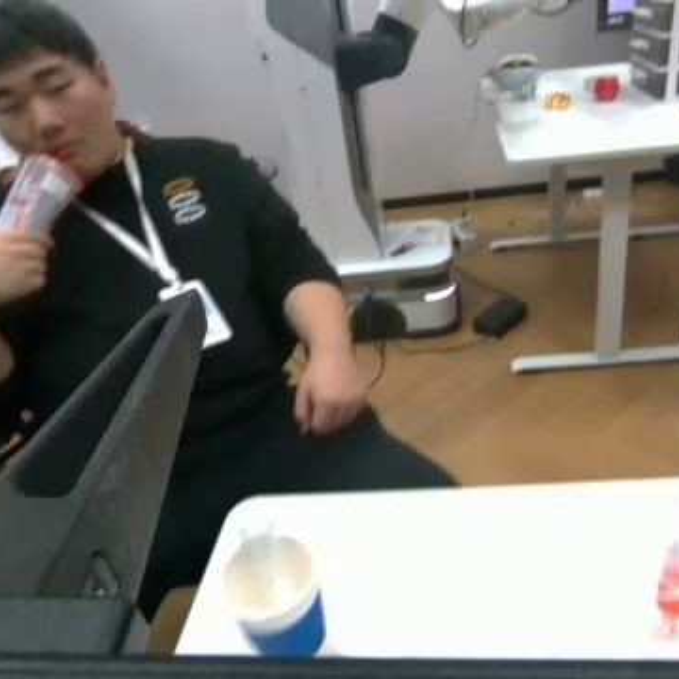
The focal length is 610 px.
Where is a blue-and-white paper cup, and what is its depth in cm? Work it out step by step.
Location: (274, 593)
Endpoints: (233, 604), (318, 587)
Size in pixels = sqrt((318 - 233)^2 + (604 - 587)^2) = 87 px
True size ≈ 6.3 cm
Distance = focal length * true size / size in pixels = 610 * 6.3 / 87 = 44.2 cm
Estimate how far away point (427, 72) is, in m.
3.13
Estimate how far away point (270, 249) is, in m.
1.04
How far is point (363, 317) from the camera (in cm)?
217.6
